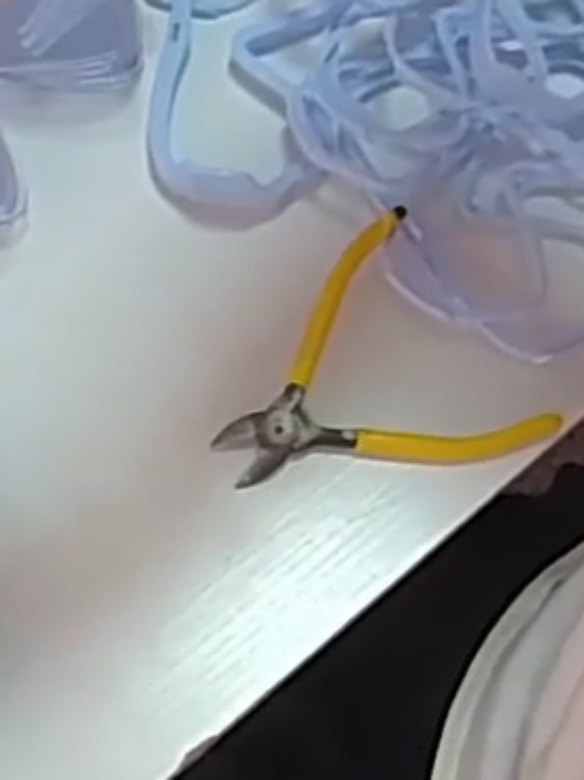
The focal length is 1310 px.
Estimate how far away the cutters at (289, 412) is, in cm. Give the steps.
Opposite edges: (210, 445), (561, 417)
Real span ≈ 13.5 cm
Apparent span = sqrt((561 - 210)^2 + (445 - 417)^2) = 352 px
Distance from the camera = focal length * real span / apparent span = 1310 * 13.5 / 352 = 50.2 cm
